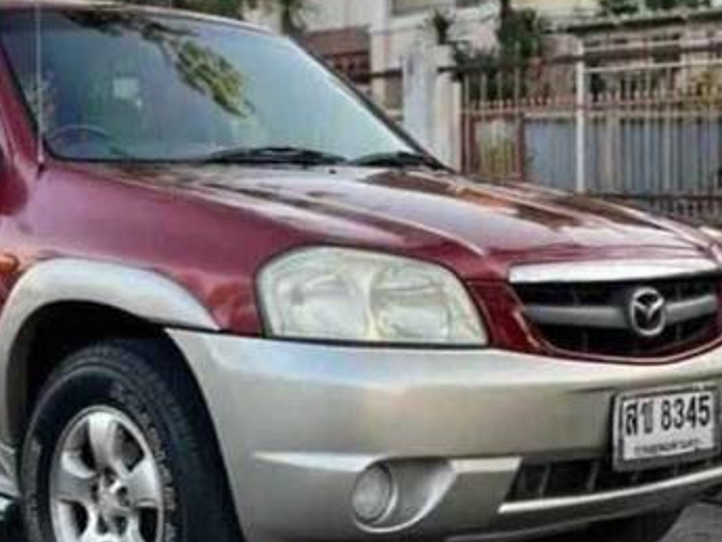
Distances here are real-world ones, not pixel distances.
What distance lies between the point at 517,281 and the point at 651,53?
19.9 ft

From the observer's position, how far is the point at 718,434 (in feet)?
13.3

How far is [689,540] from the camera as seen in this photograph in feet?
17.8

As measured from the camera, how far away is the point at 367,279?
11.8ft

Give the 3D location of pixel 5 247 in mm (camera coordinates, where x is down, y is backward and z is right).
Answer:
(-62, -4163, -947)

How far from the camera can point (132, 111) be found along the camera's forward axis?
457 centimetres

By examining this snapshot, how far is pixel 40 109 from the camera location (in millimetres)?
4411

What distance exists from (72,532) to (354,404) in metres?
0.98

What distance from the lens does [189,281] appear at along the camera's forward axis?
145 inches

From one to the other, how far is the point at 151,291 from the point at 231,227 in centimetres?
25

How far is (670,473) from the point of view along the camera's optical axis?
13.0 feet

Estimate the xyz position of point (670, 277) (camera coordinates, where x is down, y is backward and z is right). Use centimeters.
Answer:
(2, -400, 75)

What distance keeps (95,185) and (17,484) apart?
855mm

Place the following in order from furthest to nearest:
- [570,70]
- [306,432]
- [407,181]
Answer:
[570,70], [407,181], [306,432]

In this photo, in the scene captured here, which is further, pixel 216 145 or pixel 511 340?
pixel 216 145

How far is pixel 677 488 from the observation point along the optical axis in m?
3.96

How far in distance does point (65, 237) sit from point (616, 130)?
611 centimetres

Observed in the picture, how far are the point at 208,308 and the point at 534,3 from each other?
26541mm

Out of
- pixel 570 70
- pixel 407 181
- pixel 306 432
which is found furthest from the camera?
pixel 570 70

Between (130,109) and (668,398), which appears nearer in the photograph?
(668,398)

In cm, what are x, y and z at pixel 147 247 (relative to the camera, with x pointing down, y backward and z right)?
(-6, -381, -52)

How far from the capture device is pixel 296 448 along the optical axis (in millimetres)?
3480

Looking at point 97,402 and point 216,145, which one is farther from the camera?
point 216,145
